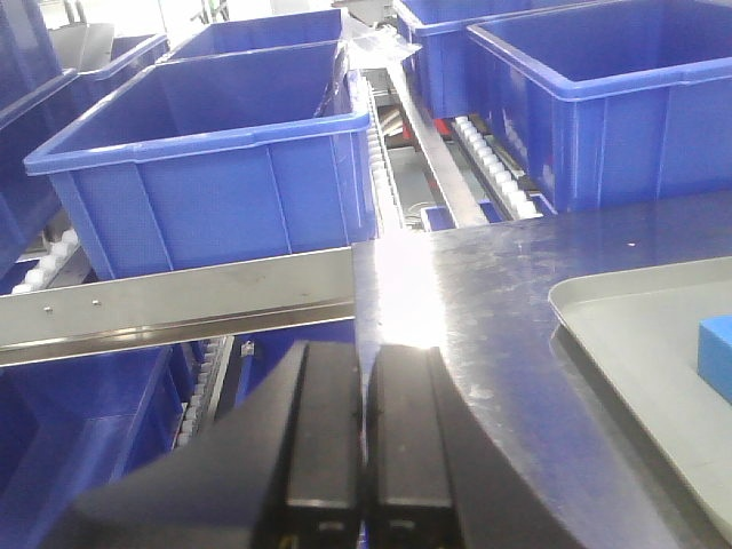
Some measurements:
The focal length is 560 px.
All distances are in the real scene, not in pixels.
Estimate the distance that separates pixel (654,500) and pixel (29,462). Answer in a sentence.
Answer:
Measured in 3D, the distance from pixel (654,500) to pixel (29,462) is 120.6 centimeters.
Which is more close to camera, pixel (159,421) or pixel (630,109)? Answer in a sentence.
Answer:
Comparing pixel (159,421) with pixel (630,109), the nearer to the camera is pixel (630,109).
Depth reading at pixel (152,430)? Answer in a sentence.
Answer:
The camera sees pixel (152,430) at a depth of 108.6 centimeters.
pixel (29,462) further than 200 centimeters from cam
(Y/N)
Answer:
N
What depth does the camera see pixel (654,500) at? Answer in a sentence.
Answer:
Looking through the camera, pixel (654,500) is about 26.8 centimeters away.
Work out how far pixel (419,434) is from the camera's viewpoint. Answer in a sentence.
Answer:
From the viewpoint of this photo, pixel (419,434) is 8.8 centimeters away.
